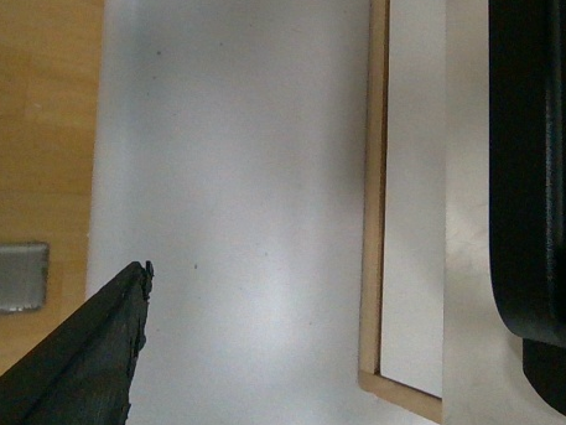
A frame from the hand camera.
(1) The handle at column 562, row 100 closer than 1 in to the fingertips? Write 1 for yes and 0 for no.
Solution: 0
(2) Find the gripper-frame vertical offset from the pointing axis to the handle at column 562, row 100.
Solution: up by 1.3 in
